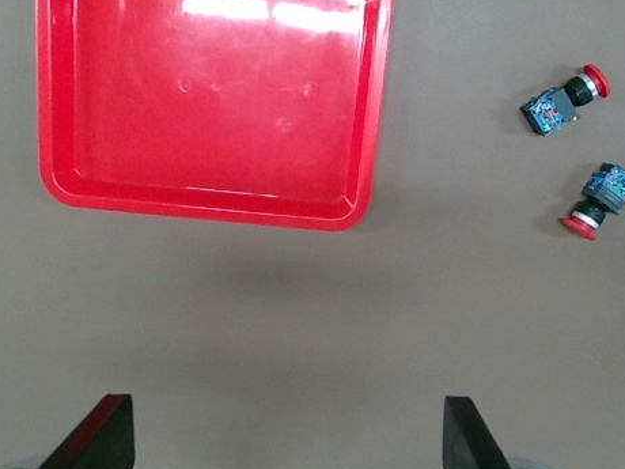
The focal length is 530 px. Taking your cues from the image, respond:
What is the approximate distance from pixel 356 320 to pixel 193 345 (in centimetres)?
18.7

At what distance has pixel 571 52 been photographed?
517mm

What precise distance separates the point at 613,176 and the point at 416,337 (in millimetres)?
270

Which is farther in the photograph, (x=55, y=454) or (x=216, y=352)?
(x=216, y=352)

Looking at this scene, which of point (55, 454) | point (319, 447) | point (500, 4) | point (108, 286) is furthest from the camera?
point (319, 447)

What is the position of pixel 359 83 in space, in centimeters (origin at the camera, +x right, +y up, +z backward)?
(4.8, 15.3, -52.6)

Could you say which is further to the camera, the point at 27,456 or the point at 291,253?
the point at 27,456

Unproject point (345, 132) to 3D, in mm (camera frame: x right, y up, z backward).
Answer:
(35, 106, -541)

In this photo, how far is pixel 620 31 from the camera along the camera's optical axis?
0.511 metres

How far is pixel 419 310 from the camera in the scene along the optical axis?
594mm

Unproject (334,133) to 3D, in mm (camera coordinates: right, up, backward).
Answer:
(23, 104, -541)

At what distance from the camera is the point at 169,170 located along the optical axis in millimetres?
552

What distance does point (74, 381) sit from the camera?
621 millimetres

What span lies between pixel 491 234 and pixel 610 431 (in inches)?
11.74

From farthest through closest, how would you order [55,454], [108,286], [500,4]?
1. [108,286]
2. [500,4]
3. [55,454]

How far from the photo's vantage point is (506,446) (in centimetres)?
64.2

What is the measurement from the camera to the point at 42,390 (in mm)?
624

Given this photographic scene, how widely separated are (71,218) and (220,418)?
11.24 inches

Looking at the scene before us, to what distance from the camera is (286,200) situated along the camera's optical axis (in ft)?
1.832

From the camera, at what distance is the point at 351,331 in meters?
0.601

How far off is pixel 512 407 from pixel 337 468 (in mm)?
223

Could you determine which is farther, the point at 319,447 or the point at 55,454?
the point at 319,447

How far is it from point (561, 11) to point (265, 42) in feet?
0.975
